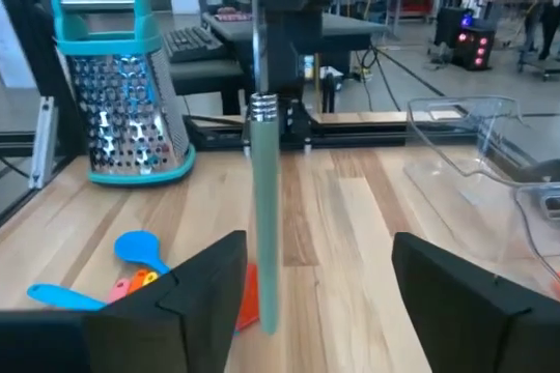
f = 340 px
Tell me how far the end effector's fingertips are from the orange utensil at <140, 275>. [cm] Digits only.
29.9
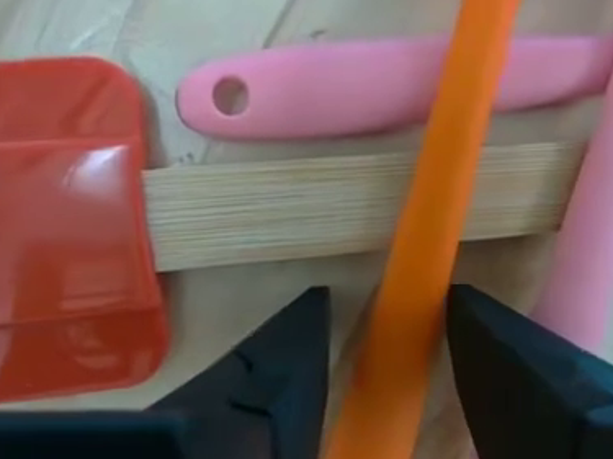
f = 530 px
Tell me how far the end effector's fingertips are from the orange spatula at <398, 337>. [cm] Digits only.
1.3
